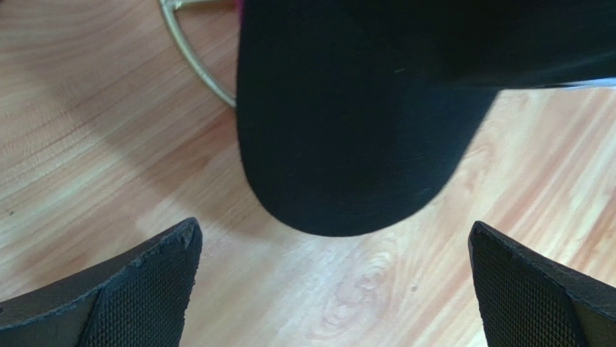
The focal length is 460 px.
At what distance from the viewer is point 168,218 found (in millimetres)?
191

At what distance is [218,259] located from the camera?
7.73 inches

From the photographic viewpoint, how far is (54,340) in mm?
75

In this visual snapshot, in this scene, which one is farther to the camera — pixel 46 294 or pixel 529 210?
pixel 529 210

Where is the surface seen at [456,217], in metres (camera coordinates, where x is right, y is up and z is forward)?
(0.083, -0.025, 0.251)

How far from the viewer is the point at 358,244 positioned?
0.736ft

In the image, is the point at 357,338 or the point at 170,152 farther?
the point at 357,338

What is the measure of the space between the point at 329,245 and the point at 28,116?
0.437 feet

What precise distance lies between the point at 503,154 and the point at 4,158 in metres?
0.25

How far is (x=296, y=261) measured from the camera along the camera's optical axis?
0.21m

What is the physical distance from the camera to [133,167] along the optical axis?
18.7cm

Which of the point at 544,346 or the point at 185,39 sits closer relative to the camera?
the point at 544,346

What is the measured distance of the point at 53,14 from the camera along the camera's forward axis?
0.600ft

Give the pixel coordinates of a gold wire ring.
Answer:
[177, 32]

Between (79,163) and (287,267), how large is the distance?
0.312 feet

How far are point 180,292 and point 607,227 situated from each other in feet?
0.98

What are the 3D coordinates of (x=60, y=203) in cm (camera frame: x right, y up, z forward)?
(-9.2, -1.1, 17.6)

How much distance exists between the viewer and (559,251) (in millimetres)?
282
